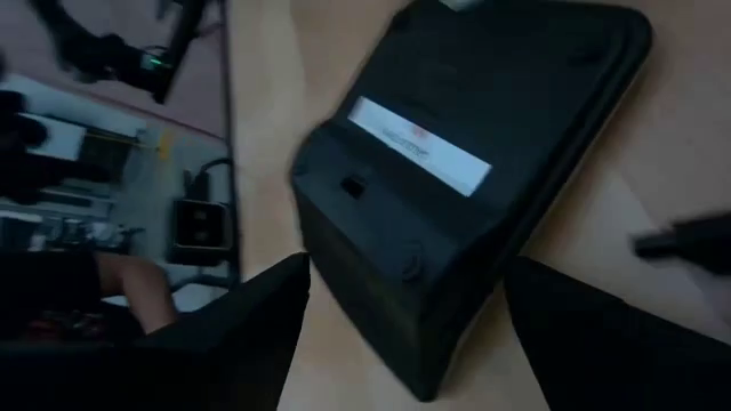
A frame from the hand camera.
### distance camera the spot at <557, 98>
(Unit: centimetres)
10.1 cm.

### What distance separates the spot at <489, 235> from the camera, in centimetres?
10.2 cm.

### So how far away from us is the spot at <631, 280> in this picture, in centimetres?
9.8 cm.

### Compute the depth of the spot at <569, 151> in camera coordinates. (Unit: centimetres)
9.9 cm.

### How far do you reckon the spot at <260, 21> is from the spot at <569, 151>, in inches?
13.6 in.

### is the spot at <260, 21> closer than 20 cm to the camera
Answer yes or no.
No.

